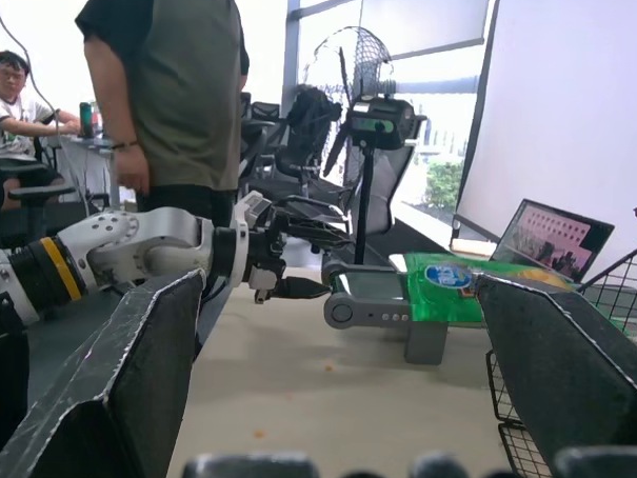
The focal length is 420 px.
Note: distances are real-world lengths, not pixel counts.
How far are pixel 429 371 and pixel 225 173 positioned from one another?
73.5 cm

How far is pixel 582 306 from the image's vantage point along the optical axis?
0.244ft

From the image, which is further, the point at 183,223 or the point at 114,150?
the point at 114,150

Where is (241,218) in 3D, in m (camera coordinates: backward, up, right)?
(-0.418, 0.021, -0.077)

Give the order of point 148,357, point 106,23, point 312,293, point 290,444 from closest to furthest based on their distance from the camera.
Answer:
point 148,357 < point 290,444 < point 312,293 < point 106,23

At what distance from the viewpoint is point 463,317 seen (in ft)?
1.412

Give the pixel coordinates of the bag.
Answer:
(471, 284)

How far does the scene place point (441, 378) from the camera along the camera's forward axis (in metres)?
0.431

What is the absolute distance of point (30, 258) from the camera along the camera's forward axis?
31.8cm

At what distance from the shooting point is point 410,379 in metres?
0.424

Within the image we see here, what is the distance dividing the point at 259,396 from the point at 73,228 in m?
0.218

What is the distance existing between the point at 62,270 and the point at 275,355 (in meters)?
0.217

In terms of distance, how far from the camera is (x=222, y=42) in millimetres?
963

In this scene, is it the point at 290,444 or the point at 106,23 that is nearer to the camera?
the point at 290,444

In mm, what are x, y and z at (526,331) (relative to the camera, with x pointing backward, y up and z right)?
(-82, -18, 41)

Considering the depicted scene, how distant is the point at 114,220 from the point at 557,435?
1.185ft

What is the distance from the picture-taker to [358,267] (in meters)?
0.516

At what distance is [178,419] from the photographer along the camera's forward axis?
0.080m
